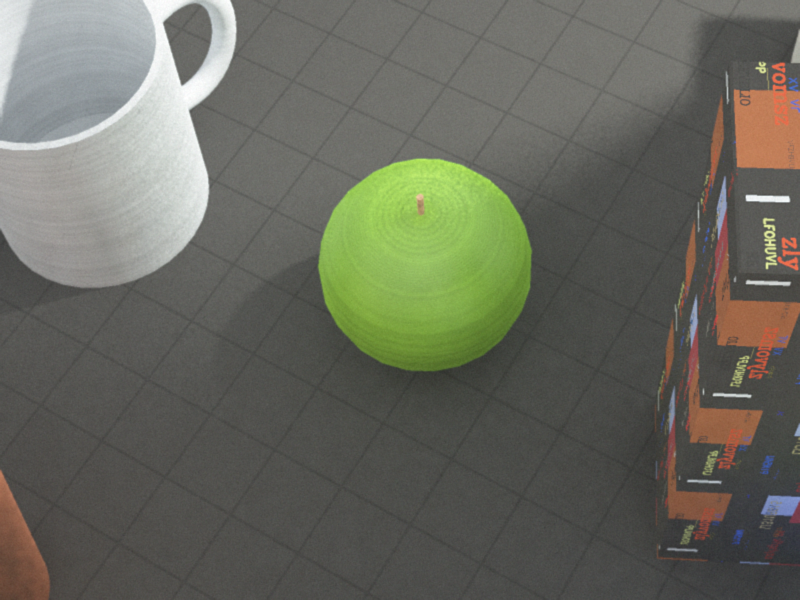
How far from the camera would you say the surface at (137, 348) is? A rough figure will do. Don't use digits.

sixty centimetres

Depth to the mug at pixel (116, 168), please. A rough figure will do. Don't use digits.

fifty-six centimetres

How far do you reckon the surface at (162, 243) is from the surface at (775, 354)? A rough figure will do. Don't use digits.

twenty-nine centimetres

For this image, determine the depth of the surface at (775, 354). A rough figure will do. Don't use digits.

forty centimetres

